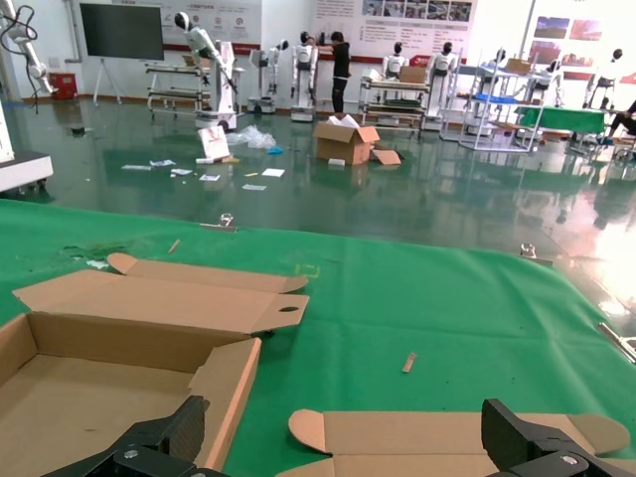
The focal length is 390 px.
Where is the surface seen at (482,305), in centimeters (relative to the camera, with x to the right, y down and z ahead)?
(23.3, 9.3, 55.8)

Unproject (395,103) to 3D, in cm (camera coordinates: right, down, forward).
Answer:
(102.0, -187.1, 529.3)

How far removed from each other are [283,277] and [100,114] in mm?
5762

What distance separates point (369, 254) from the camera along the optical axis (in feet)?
2.26

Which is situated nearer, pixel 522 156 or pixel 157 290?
pixel 157 290

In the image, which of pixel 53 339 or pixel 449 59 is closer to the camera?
pixel 53 339

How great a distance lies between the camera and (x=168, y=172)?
3.50 metres

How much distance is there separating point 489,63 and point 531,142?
112.3 centimetres

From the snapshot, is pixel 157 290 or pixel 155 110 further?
pixel 155 110

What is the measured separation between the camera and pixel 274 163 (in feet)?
13.18

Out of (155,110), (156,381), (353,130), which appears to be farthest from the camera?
(155,110)

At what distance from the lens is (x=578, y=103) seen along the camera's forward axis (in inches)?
199.34

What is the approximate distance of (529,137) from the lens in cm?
515.4

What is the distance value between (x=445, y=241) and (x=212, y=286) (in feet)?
7.58

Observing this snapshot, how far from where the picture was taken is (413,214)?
3.03 m

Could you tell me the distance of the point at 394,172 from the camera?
3988 millimetres

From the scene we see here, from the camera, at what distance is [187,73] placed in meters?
5.20

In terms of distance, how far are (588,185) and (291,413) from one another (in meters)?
4.61

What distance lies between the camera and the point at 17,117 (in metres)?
4.78

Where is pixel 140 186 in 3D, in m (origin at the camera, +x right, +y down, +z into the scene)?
(-1.452, -0.444, 3.137)

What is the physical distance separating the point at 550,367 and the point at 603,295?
2.10 meters

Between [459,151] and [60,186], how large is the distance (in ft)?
13.85

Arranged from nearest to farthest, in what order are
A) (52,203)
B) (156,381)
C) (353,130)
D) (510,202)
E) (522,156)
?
(156,381) → (52,203) → (510,202) → (353,130) → (522,156)
